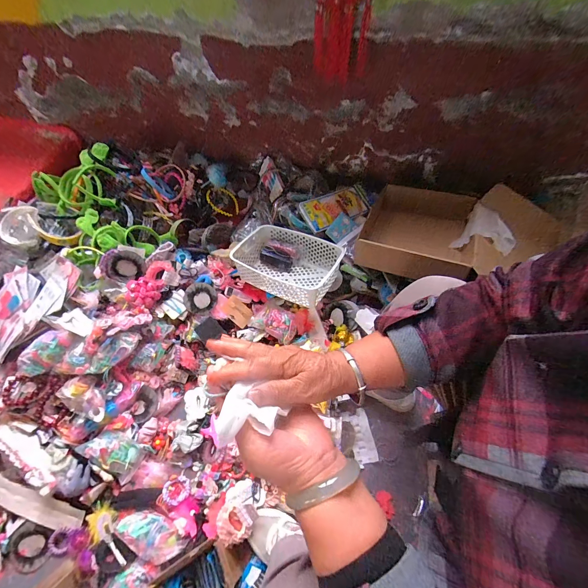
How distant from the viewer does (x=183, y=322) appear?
86.9cm

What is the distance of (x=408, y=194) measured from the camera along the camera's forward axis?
3.107ft

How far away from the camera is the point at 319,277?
89.5cm

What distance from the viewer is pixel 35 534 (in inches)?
25.17

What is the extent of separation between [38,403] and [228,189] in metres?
0.88

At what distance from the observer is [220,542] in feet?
1.89

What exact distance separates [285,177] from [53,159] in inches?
35.94

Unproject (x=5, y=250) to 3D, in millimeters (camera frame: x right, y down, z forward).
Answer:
(-923, -139, 914)

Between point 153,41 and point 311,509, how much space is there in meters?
1.28

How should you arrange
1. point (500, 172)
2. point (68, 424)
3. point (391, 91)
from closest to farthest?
point (68, 424), point (391, 91), point (500, 172)

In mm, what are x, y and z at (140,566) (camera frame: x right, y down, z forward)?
(-317, 563, 584)

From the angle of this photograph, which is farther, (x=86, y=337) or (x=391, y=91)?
(x=391, y=91)

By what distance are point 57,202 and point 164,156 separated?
1.492 ft

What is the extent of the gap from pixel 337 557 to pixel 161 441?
26.21 inches

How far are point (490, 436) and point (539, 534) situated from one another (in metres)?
0.07

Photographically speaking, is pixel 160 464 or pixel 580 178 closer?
pixel 160 464

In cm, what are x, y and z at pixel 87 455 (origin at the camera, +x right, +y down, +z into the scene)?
(-47.5, 37.3, 65.3)

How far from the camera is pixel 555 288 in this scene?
252mm

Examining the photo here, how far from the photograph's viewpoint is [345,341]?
787 mm

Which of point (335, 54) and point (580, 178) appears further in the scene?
point (580, 178)

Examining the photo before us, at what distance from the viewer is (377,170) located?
113.0 centimetres

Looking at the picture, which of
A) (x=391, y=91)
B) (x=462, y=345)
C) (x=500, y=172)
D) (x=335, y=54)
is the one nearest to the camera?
(x=462, y=345)

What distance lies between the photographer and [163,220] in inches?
39.14
